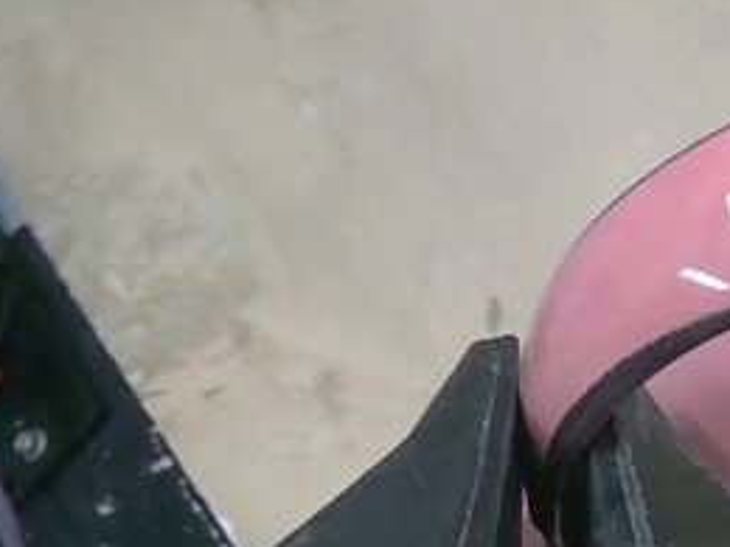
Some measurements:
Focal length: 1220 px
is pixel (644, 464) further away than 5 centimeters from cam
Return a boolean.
true
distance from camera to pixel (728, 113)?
Roughly 44.0 centimeters from the viewpoint.
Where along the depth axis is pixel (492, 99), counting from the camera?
Estimated at 50.4 centimeters.
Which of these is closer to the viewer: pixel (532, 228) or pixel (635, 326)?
It's pixel (635, 326).
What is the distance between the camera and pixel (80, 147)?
It's roughly 64.1 centimeters from the lens.
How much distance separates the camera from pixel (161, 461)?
It's 54.0 centimeters away.
